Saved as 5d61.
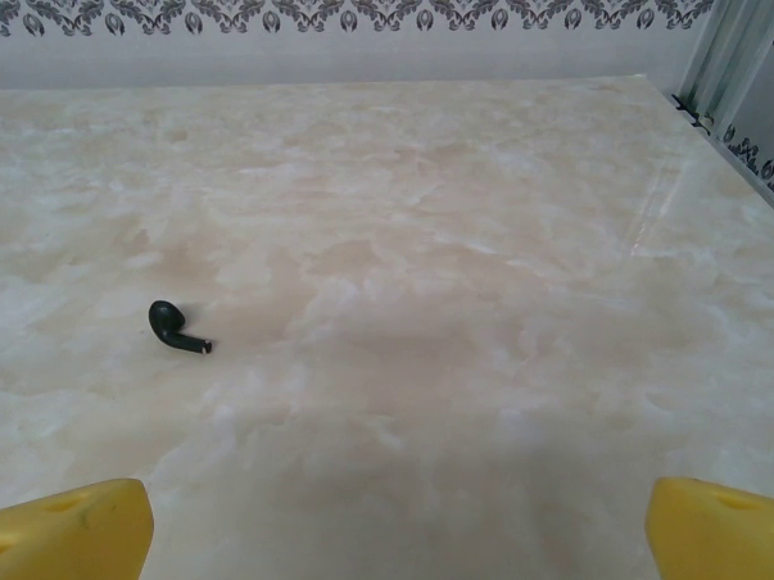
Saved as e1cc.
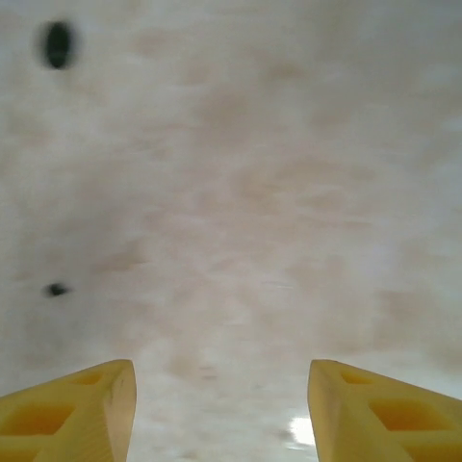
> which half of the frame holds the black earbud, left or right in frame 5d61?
left
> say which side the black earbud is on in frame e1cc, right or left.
left
